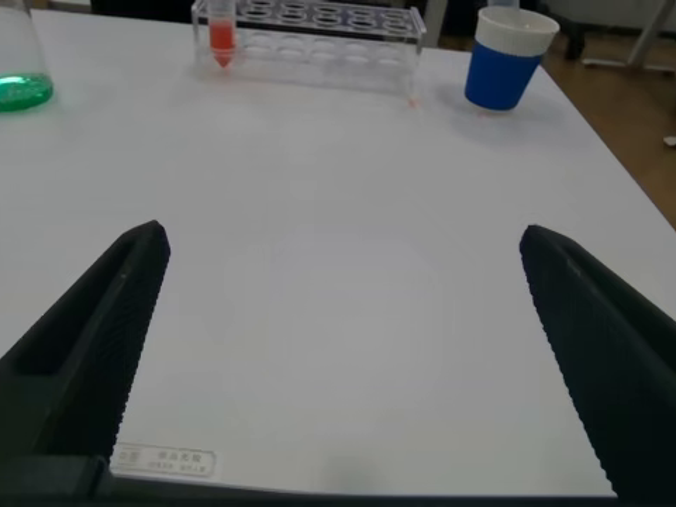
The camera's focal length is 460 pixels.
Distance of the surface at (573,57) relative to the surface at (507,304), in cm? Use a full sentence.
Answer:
The surface at (573,57) lies at a distance from the surface at (507,304) of about 305.4 cm.
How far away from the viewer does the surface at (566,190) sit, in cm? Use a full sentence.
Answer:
Along the camera's viewing axis, the surface at (566,190) is 41.5 cm out.
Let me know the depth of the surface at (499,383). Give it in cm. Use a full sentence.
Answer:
The distance between the lens and the surface at (499,383) is 26.3 cm.
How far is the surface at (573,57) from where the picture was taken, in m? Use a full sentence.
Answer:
The surface at (573,57) lies at roughly 2.801 m from the camera.
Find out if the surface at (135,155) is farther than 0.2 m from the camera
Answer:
yes
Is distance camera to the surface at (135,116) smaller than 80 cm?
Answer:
yes
